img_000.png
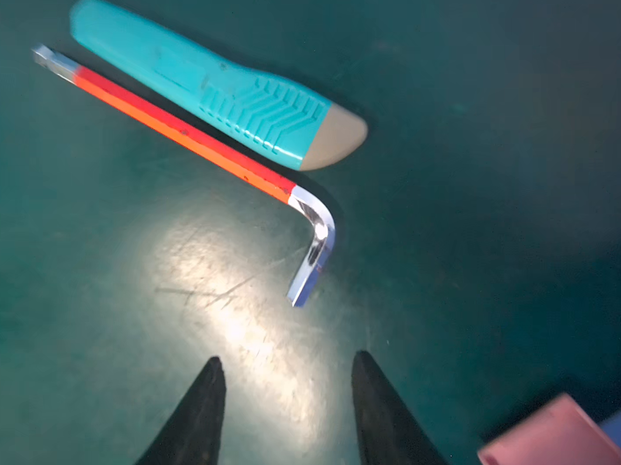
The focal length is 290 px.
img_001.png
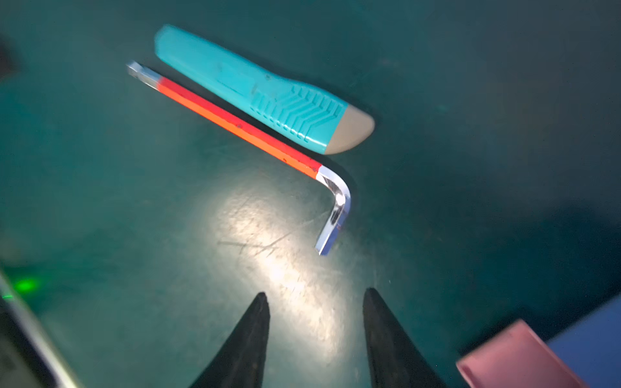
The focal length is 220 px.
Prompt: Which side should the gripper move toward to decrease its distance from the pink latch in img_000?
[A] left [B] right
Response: [B] right

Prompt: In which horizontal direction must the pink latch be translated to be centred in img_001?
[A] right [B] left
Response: [B] left

